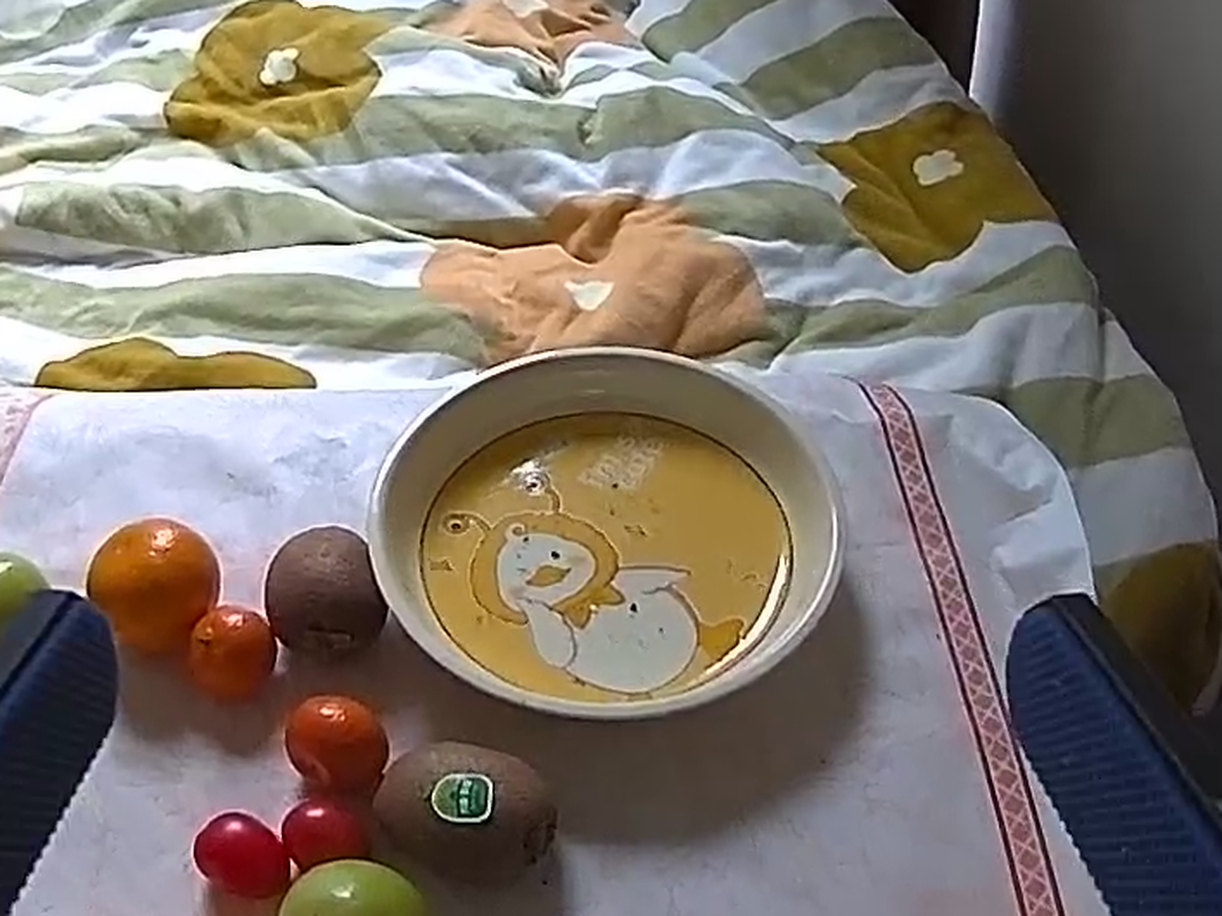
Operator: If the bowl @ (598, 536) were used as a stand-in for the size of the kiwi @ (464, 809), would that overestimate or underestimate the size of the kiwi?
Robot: Overestimate
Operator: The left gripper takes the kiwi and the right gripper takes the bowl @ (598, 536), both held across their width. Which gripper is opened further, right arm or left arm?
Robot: Right arm
